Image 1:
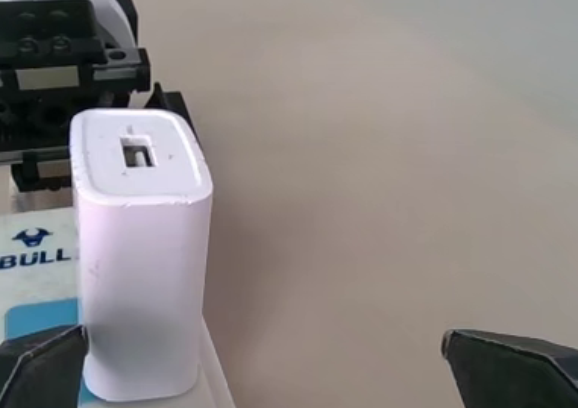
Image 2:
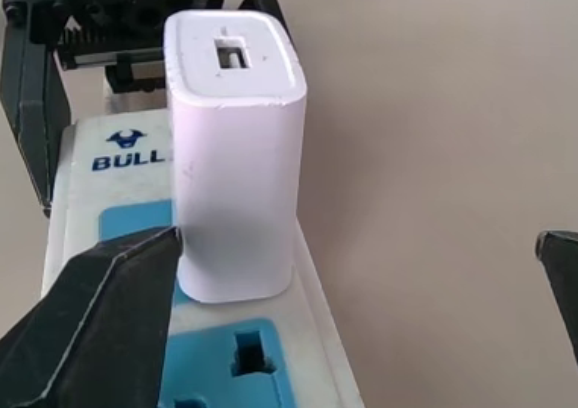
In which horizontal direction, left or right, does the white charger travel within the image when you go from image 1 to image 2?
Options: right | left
right
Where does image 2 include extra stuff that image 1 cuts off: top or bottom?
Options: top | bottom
bottom
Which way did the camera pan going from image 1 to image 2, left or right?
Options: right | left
left
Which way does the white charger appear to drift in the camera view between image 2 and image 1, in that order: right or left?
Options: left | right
left
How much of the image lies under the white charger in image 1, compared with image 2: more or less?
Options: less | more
less
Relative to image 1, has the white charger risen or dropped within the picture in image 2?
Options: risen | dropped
risen
